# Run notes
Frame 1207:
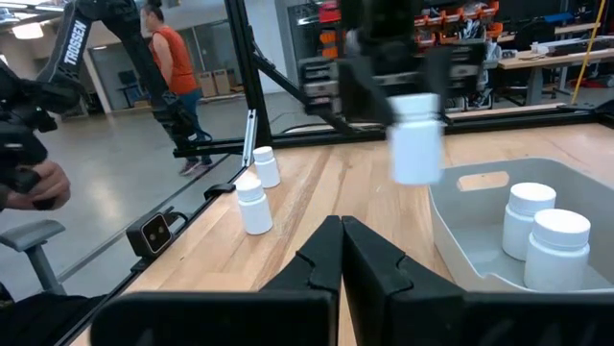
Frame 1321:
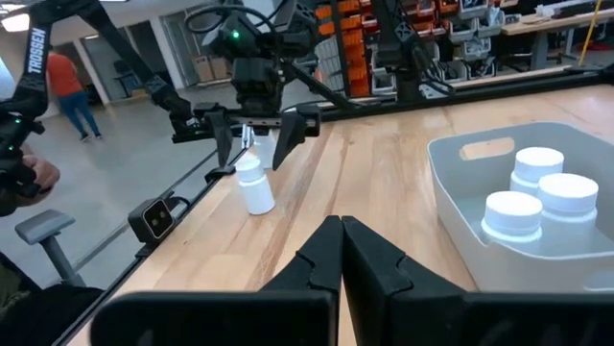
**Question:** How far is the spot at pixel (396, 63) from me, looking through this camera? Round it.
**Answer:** About 2 feet.

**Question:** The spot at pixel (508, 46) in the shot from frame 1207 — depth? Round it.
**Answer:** About 10 feet.

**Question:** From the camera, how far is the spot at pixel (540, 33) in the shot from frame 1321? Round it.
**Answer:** About 7 feet.

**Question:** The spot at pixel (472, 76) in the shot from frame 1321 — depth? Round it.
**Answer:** About 7 feet.

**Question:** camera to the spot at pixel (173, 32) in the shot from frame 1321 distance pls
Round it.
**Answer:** About 15 feet.

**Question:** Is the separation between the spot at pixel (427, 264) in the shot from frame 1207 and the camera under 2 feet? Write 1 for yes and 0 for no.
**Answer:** 1

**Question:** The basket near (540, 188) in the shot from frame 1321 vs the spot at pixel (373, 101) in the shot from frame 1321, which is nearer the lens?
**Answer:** The basket near (540, 188) in the shot from frame 1321.

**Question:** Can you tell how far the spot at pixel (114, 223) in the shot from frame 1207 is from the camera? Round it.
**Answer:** About 8 feet.

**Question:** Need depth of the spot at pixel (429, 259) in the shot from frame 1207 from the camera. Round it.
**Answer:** About 1 foot.

